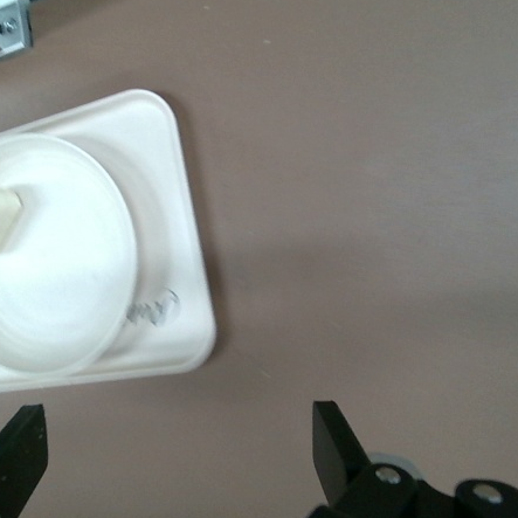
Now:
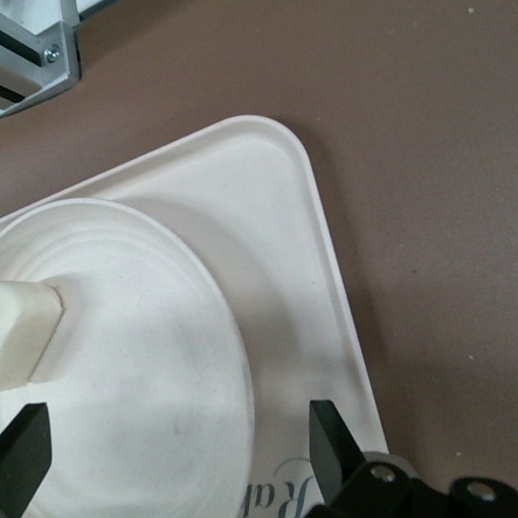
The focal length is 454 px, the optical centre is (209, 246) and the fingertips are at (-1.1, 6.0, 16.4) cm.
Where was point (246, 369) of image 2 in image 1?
[136, 244]
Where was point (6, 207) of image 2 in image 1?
out of view
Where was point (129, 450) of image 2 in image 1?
[64, 290]
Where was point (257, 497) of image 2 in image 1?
[139, 311]
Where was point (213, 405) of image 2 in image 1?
[117, 263]
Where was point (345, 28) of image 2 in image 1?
[201, 40]
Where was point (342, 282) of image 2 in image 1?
[189, 193]
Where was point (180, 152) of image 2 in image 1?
[100, 108]
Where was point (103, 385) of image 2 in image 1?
[48, 254]
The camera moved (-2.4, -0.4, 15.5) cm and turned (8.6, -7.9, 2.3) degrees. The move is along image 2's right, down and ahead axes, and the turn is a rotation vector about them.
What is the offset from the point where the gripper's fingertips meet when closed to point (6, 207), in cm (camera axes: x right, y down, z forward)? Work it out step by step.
In image 1: out of view, so can't triangulate
Depth ≈ 29.7 cm
Right of the camera = (x − centre x) × depth / focal length = (6 − 209) × 29.7 / 454 = -13.3 cm
Down from the camera = (y − centre y) × depth / focal length = (207 − 246) × 29.7 / 454 = -2.6 cm
From the fingertips = (right, down, depth) − fingertips = (-13.3, -2.6, 29.7) − (-1.1, 6.0, 16.4) = (-12.2, -8.6, 13.3) cm
Between the fingers? no
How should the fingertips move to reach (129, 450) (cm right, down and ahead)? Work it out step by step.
In image 1: (64, 290)
Lens distortion: small
With the camera's turn undone = (64, 290) rotated by (-8.6, 7.9, -2.3) degrees = (131, 362)
Parallax in y = 362 − 450 = -88 px
Pixels from centre = 362 − 246 = 116 px
Depth = (focal length × move down − pixels from centre × move ahead) / parallax = (454 × (-0.4) − 116 × 15.5) / (-88) = (-181.6 − 1798) / (-88) = -1979.6 / (-88) = 22.5 cm
Right of the camera = (x − centre x) × depth / focal length = (129 − 209) × 22.5 / 454 = -4.0 cm
Down from the camera = (y − centre y) × depth / focal length = (450 − 246) × 22.5 / 454 = 10.1 cm
From the fingertips = (right, down, depth) − fingertips = (-4.0, 10.1, 22.5) − (-1.1, 6.0, 16.4) = (-2.9, 4.1, 6.1) cm
Between the fingers? no
